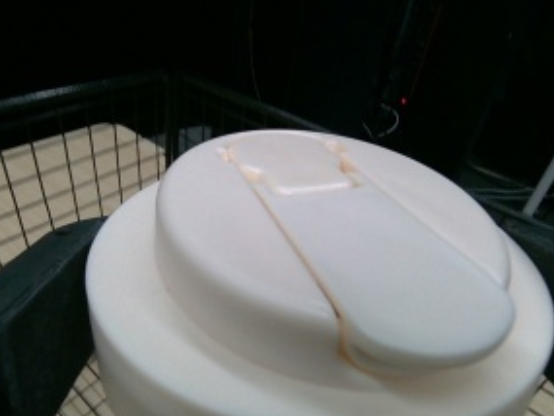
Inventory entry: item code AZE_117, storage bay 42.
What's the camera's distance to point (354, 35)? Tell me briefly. I'd estimate 136.5 centimetres.
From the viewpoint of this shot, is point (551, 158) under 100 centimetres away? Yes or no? No.
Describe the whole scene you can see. A pale, round plastic container top with a long flap set into it fills most of the view, with darker stains along the seams. Behind it is a black wire mesh structure with a light surface showing through. The background is mostly dark, with a tiny red light and some thin cables.
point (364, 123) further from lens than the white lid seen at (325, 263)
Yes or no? Yes.
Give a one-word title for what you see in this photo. Lid
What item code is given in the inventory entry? The item code is AZE_117.
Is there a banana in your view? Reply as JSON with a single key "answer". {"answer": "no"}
